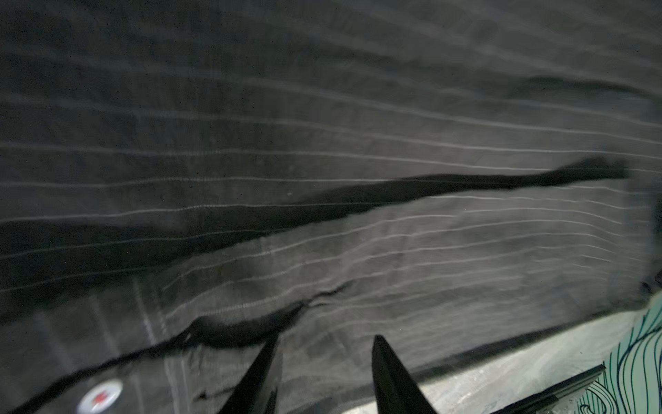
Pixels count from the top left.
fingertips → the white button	10.6cm
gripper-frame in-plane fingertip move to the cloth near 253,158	2.8cm left, 6.4cm up
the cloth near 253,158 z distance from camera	9.4cm
